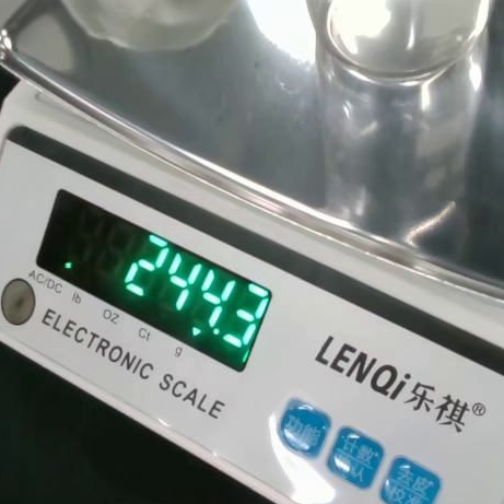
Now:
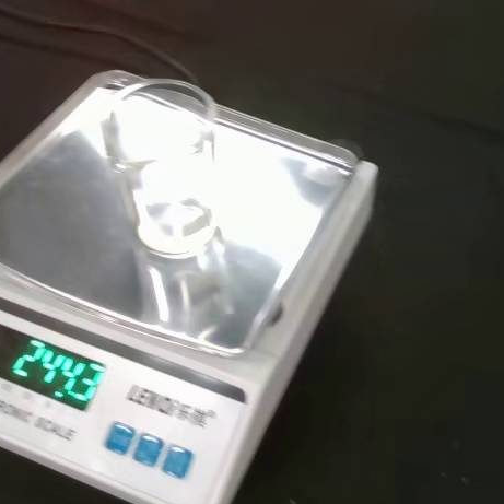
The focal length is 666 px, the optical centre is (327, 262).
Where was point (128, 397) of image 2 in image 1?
[316, 356]
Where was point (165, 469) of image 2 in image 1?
[386, 497]
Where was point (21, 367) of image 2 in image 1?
[134, 280]
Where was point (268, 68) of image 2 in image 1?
out of view
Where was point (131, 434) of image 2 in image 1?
[323, 425]
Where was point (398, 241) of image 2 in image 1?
out of view
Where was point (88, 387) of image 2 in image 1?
[246, 325]
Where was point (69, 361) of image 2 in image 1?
[212, 276]
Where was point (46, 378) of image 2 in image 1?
[176, 303]
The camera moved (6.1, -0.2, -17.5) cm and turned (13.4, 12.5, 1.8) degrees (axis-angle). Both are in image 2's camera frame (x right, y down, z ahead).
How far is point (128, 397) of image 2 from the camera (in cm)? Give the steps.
Same point in image 1: (316, 356)
Lens distortion: small
Corrected for the turn = (316, 356) rotated by (-13.4, -12.5, -1.8) degrees = (167, 532)
Disparity in y = 532 - 397 = 135 px
Pixels from centre = 532 - 262 = 270 px
Depth = (focal length * move down - pixels from centre * move ahead) / disparity = (666 * (-0.2) - 270 * (-17.5)) / 135 = (-133.2 - (-4725)) / 135 = 4591.8 / 135 = 34.0 cm
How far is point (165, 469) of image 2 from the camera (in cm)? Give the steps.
Same point in image 1: (386, 497)
Lens distortion: small
Corrected for the turn = (386, 497) rotated by (-13.4, -12.5, -1.8) degrees = (249, 694)
Disparity in y = 694 - 469 = 225 px
Pixels from centre = 694 - 262 = 432 px
Depth = (focal length * move down - pixels from centre * move ahead) / disparity = (666 * (-0.2) - 432 * (-17.5)) / 225 = (-133.2 - (-7560)) / 225 = 7426.8 / 225 = 33.0 cm
